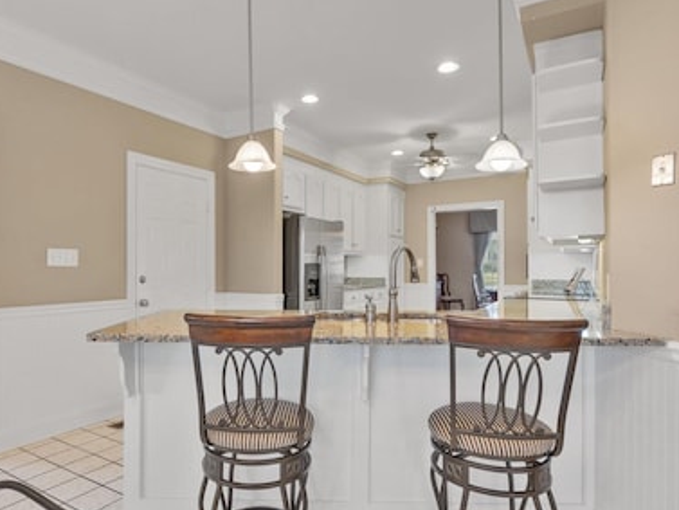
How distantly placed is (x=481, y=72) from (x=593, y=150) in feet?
5.35

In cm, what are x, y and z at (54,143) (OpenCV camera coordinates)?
(-197, -77, 325)

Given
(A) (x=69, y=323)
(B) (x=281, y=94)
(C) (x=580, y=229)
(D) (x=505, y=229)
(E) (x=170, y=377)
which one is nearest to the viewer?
(E) (x=170, y=377)

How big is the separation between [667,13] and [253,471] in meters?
2.45

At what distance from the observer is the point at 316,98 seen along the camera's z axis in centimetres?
436

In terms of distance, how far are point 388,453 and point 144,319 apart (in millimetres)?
1302

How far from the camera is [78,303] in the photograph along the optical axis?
132 inches

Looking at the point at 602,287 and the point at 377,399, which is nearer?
the point at 377,399

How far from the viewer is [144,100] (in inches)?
154

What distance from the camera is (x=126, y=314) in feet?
12.4

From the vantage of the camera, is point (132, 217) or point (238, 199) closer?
point (132, 217)

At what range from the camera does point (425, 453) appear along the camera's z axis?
210cm

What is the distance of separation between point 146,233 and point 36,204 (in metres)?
0.93

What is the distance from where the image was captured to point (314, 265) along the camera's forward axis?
17.7 feet

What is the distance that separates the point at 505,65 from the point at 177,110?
106 inches

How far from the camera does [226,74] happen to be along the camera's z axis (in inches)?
150

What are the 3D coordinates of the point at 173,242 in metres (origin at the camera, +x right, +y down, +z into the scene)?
(-1.48, -0.11, 4.20)

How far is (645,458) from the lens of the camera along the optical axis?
1940mm

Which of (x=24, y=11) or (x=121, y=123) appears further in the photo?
(x=121, y=123)

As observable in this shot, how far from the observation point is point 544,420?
7.01 feet

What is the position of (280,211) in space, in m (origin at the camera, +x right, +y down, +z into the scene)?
(-0.60, -0.41, 4.72)

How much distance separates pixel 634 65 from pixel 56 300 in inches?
138

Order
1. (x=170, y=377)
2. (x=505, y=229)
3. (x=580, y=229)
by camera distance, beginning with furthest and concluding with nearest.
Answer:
(x=505, y=229) > (x=580, y=229) > (x=170, y=377)
